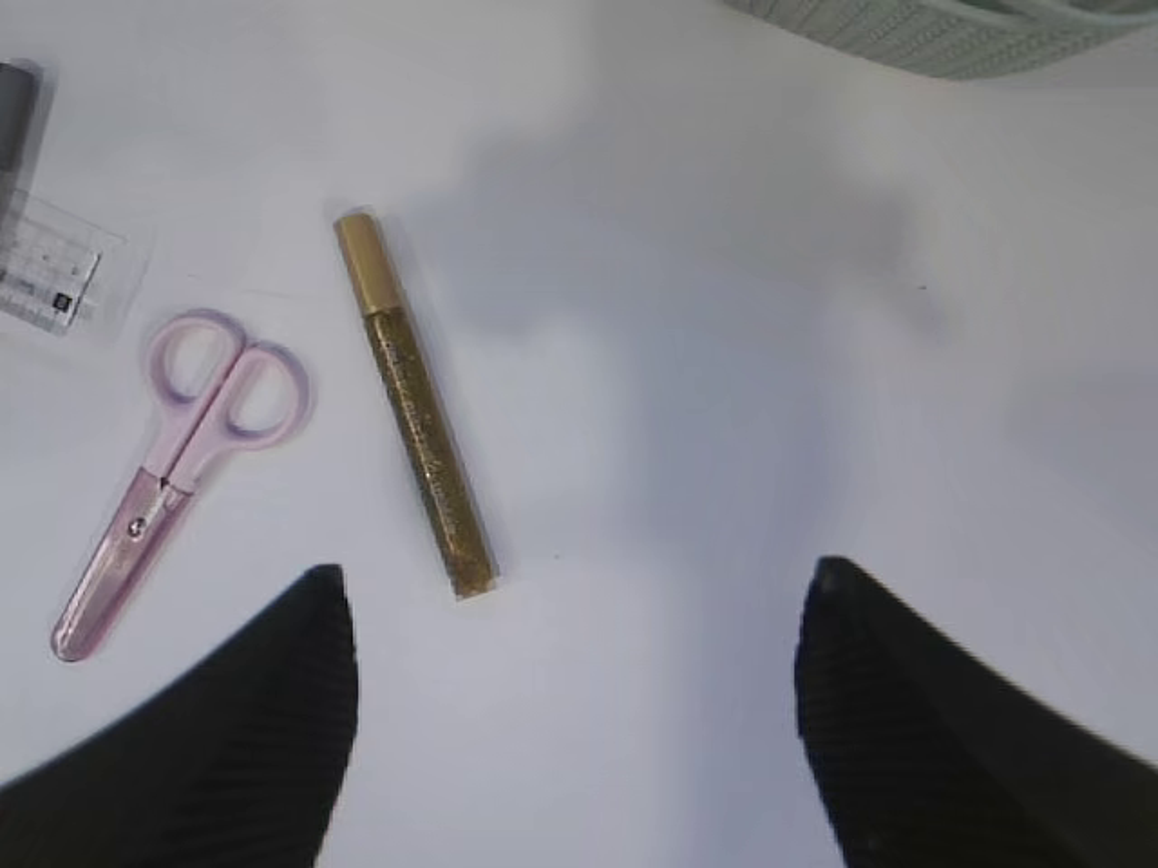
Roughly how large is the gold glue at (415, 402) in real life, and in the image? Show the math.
Real size ≈ 13.0 cm
Opposite edges: (352, 213), (480, 594)
Apparent size = √((480 − 352)² + (594 − 213)²) = 402 px
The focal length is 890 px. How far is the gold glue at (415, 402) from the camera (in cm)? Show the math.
Depth = focal length × real size / apparent size = 890 × 13.0 / 402 = 28.8 cm
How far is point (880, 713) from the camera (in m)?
0.09
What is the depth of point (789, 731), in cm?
30.2
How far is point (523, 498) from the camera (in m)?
0.30
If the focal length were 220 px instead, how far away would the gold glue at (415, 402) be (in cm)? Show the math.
Depth = focal length × real size / apparent size = 220 × 13.0 / 402 = 7.1 cm
